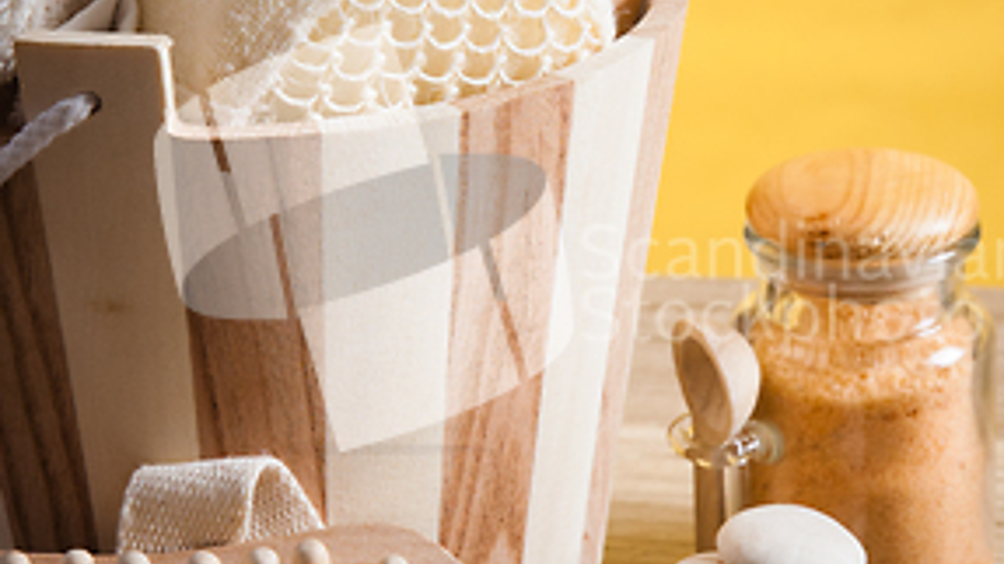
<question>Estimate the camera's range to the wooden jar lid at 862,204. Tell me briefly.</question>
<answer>606mm, roughly.</answer>
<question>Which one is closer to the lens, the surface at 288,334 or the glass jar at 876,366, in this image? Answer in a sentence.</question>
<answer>The surface at 288,334 is closest.</answer>
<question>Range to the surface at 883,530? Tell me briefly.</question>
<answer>622mm or so.</answer>
